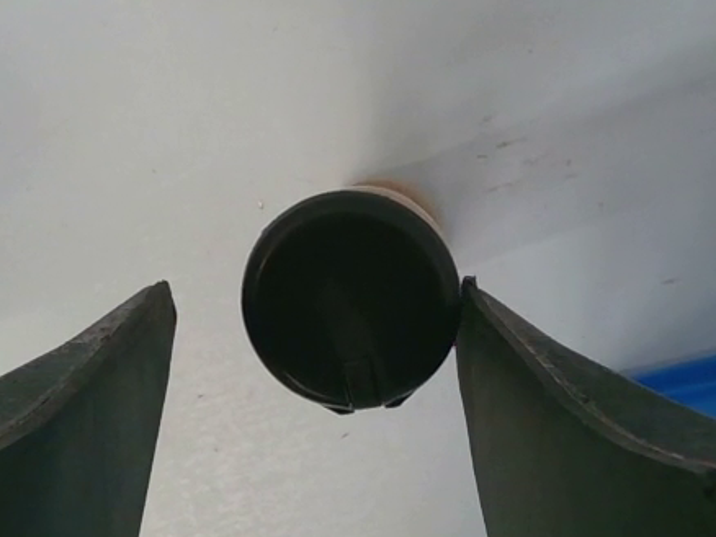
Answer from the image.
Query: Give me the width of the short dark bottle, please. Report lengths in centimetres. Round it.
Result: 4
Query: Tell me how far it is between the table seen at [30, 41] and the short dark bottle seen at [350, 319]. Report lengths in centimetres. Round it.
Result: 18
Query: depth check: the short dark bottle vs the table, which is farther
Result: table
